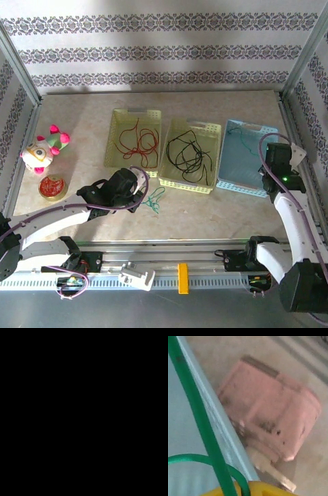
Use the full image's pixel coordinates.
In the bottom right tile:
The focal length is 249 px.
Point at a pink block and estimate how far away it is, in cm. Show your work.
Pixel: (269, 408)
Opposite edges: (223, 383), (307, 435)
Size in the image = sqrt((307 - 223)**2 + (435 - 383)**2) = 99 px
Real size ~ 8.5 cm
Distance from the camera = focal length * real size / size in the image = 249 * 8.5 / 99 = 21.4 cm
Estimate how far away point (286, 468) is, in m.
0.240
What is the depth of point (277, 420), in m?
0.202
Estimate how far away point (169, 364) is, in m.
0.285
